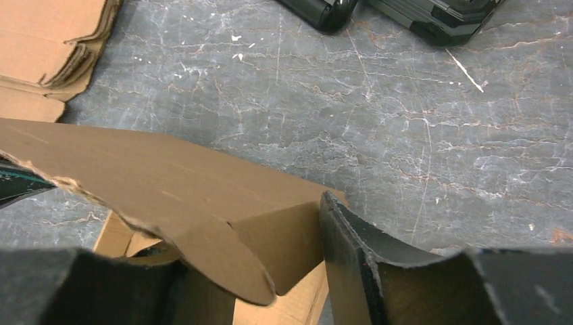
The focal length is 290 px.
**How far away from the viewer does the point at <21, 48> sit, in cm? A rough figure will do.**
Roughly 36 cm from the viewpoint.

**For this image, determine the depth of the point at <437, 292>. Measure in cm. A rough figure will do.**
About 4 cm from the camera.

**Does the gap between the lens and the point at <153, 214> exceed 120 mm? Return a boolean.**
false

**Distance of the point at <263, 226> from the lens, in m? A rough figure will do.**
The point at <263, 226> sits about 0.11 m away.

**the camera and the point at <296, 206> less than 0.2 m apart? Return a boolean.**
true

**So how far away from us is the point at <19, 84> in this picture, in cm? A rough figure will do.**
It's roughly 35 cm from the lens.

